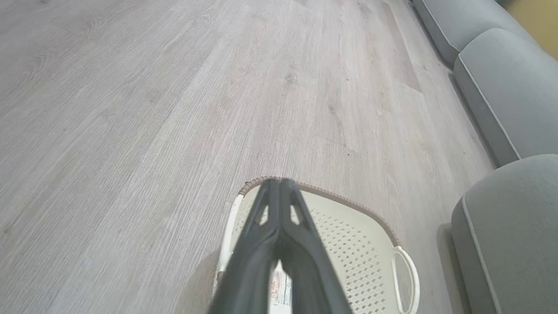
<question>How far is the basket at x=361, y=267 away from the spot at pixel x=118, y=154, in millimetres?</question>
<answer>523 mm</answer>
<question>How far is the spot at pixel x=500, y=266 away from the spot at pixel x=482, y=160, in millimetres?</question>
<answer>763 mm</answer>
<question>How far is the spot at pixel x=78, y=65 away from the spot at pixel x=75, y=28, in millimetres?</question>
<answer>154 mm</answer>
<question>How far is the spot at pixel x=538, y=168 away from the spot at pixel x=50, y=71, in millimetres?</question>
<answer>1087 mm</answer>
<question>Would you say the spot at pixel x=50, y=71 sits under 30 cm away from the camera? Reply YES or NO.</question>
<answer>NO</answer>
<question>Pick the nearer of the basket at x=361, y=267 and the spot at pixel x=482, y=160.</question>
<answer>The basket at x=361, y=267</answer>
